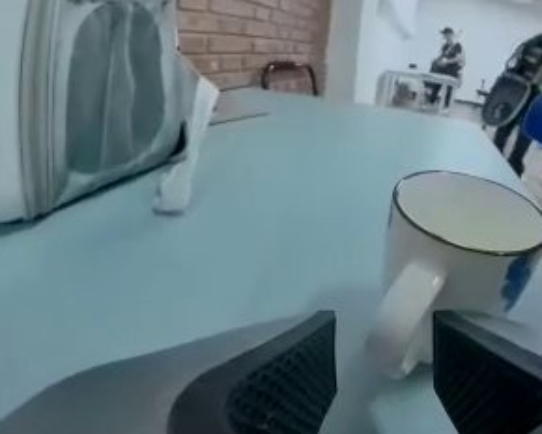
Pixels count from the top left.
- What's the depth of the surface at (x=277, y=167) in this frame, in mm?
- 384 mm
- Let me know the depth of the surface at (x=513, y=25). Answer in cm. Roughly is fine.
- 300 cm
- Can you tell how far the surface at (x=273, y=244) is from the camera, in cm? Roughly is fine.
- 25 cm
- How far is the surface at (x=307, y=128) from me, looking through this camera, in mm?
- 555 mm
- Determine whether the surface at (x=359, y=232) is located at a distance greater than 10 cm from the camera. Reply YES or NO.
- YES
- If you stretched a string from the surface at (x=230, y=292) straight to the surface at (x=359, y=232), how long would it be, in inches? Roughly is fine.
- 5 in
